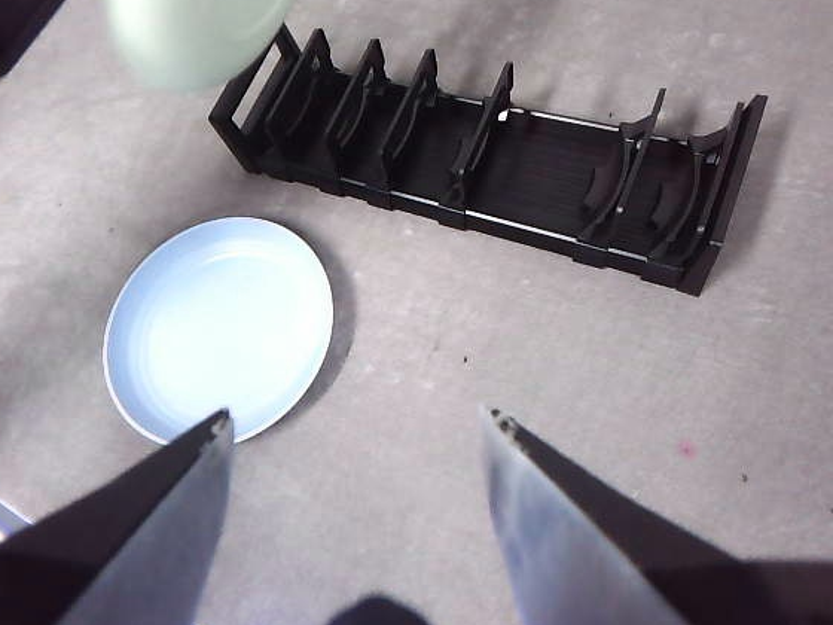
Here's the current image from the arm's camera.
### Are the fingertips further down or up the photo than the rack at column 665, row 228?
Down.

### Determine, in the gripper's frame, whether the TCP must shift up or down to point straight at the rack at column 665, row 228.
Down.

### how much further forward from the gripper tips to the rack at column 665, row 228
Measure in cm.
Approximately 36 centimetres.

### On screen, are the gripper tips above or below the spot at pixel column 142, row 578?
Above.

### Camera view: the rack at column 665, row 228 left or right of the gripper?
Right.

